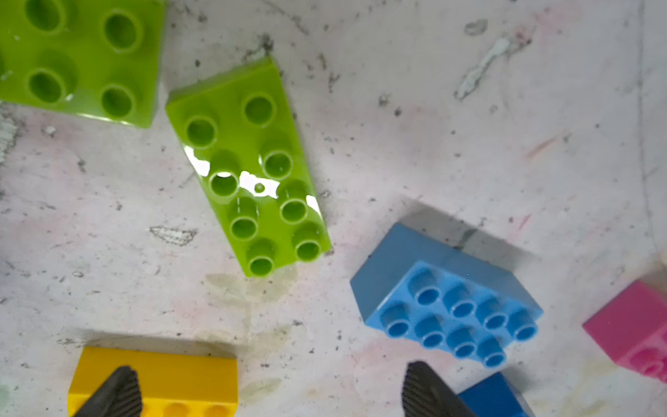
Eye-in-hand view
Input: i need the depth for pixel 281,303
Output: About 0.155 m
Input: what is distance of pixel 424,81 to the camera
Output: About 0.116 m
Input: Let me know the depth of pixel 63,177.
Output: About 0.103 m
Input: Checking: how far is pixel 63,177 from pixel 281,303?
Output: About 0.091 m
